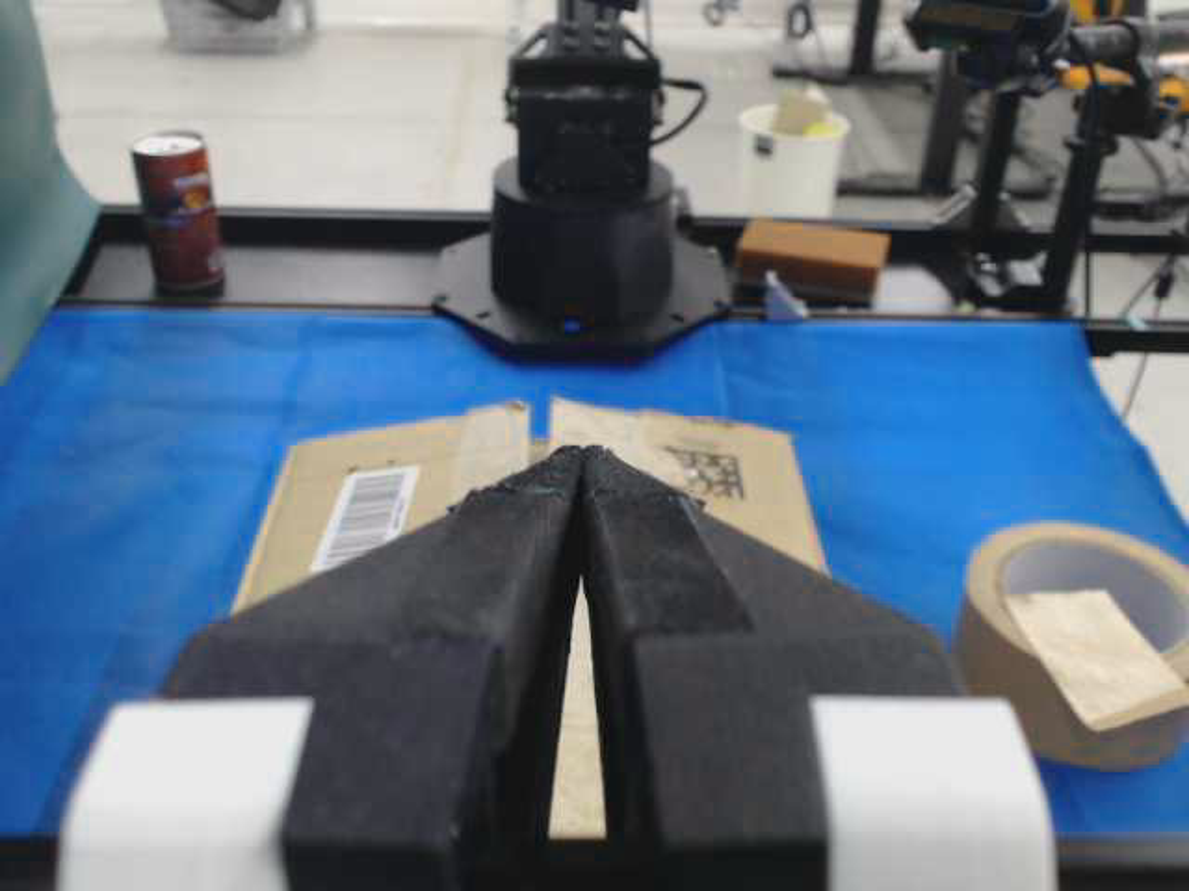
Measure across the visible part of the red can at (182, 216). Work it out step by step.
Actual size ≈ 5.3 cm
Opposite edges: (144, 222), (215, 211)
Size in pixels = √((215 − 144)² + (222 − 211)²) = 72 px
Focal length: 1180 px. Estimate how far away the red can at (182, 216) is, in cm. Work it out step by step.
Depth = focal length × actual size / size in pixels = 1180 × 5.3 / 72 = 86.9 cm
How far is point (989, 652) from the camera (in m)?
0.490
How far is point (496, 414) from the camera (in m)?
0.486
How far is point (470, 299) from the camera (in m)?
0.820
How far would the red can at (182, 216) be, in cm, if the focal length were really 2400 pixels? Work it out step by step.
Depth = focal length × actual size / size in pixels = 2400 × 5.3 / 72 = 176.7 cm
